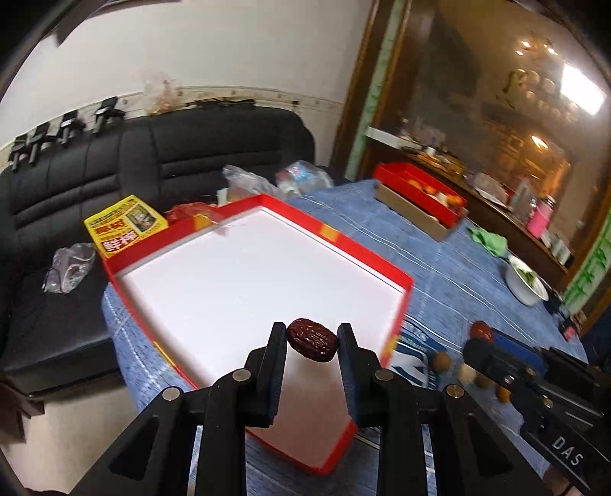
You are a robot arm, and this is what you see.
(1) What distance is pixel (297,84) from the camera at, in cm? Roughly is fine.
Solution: I'd estimate 112 cm.
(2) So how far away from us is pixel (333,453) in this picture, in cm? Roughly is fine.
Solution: I'd say 12 cm.
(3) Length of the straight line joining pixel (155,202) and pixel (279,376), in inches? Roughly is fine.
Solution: They're about 40 in apart.
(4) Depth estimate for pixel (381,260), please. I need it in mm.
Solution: I'd estimate 304 mm.
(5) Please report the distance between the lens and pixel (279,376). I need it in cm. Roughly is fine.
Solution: Somewhere near 9 cm.
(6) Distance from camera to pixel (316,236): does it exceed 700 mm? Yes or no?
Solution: no
